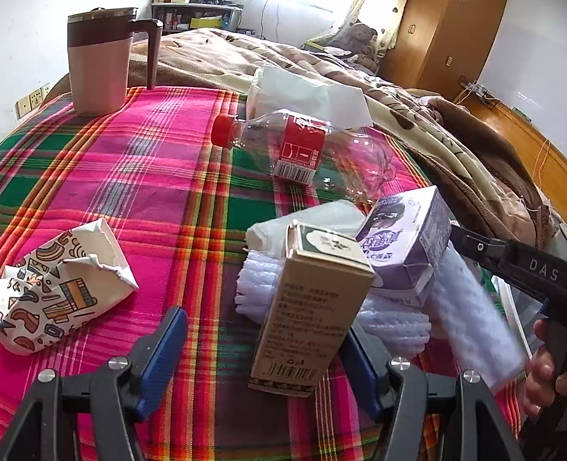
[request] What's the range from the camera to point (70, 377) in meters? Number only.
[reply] 0.057
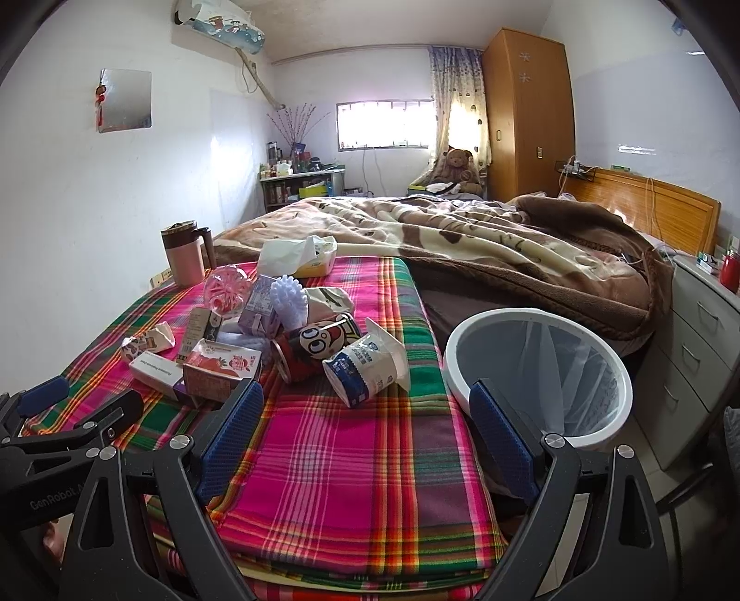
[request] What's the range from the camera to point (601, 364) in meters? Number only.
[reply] 0.276
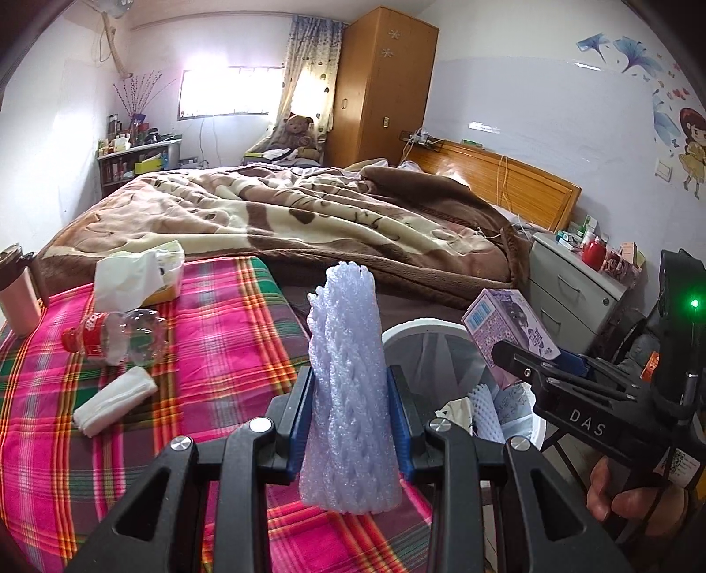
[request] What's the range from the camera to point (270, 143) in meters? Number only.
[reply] 2.082
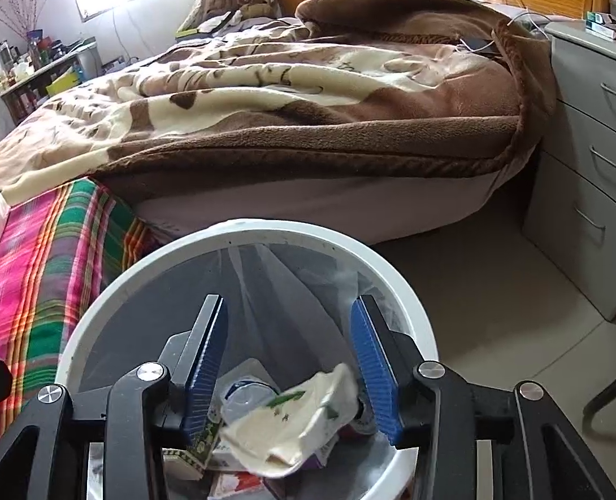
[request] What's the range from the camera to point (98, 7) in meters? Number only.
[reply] 1.742
